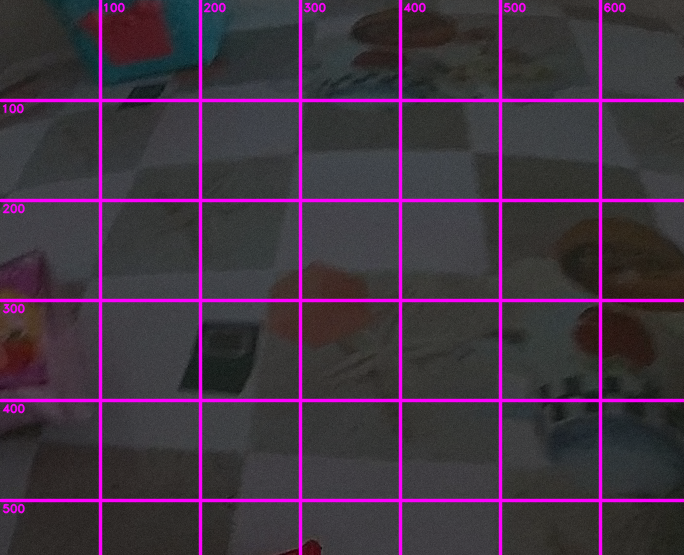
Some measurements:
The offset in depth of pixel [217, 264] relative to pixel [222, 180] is -0.029 metres.
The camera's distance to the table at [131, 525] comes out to 0.138 metres.
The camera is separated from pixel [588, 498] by 0.135 metres.
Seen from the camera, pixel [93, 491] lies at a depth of 0.145 metres.
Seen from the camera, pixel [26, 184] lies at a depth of 0.247 metres.
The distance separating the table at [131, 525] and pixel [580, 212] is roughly 0.175 metres.
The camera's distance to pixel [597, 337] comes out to 0.165 metres.
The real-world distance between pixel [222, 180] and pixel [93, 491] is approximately 0.126 metres.
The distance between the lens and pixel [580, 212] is 0.199 metres.
